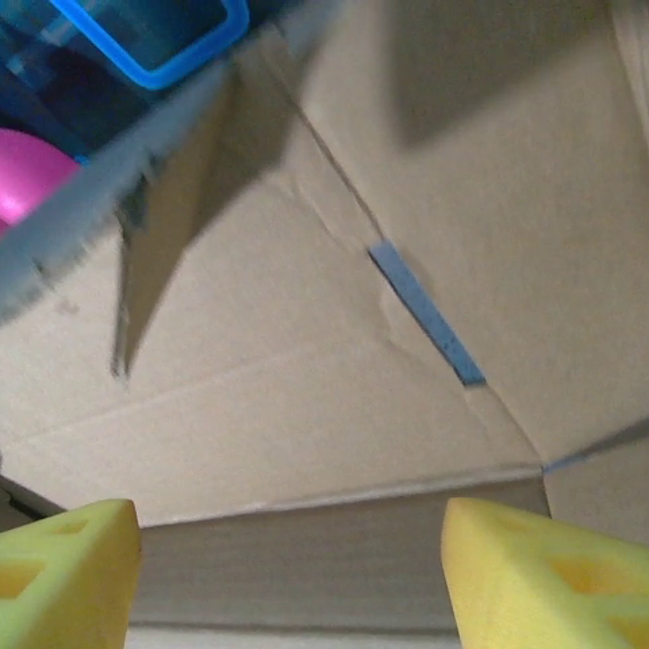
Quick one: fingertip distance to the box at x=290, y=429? 10.0 cm.
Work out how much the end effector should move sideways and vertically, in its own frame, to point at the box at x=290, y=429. 0.1 cm right, 4.6 cm down.
